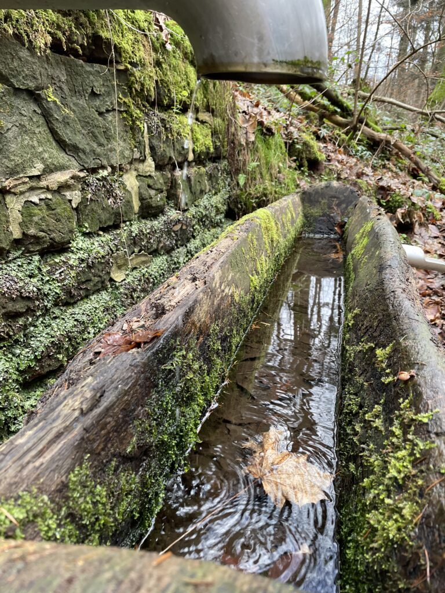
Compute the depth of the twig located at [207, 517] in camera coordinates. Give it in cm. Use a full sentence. From where the picture was taken, the twig located at [207, 517] is about 52.2 centimeters away.
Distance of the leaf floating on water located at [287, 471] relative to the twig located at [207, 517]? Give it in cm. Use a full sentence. From the twig located at [207, 517] to the leaf floating on water located at [287, 471] it is 12.2 centimeters.
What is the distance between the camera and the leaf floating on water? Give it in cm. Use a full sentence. Measured from the camera, the leaf floating on water is 57.8 centimeters away.
